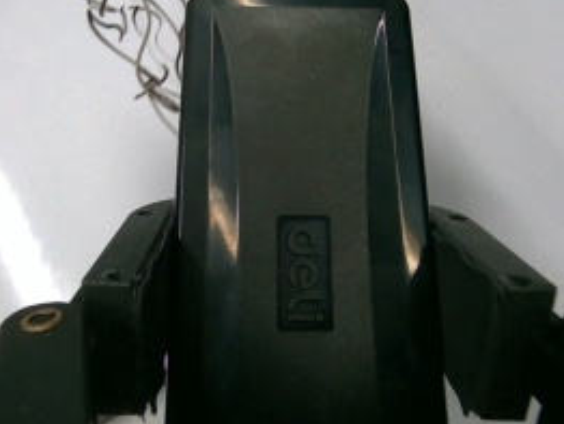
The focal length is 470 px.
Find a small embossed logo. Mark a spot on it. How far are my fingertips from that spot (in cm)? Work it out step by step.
Where the fingertips would meet: at (283, 227), depth ≈ 11.2 cm
Small embossed logo: at (306, 285), depth ≈ 7.4 cm
Forward = object depth - fingertip depth = 7.4 - 11.2 = -3.8 cm
Right of the fingertips ≈ 0.1 cm
Down from the fingertips ≈ 0.7 cm
Straight-line distance = √(forward² + right² + down²) = √((-3.8)² + 0.1² + 0.7²) = 3.9 cm
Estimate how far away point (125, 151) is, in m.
0.169
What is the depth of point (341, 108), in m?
0.080
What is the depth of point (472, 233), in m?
0.077
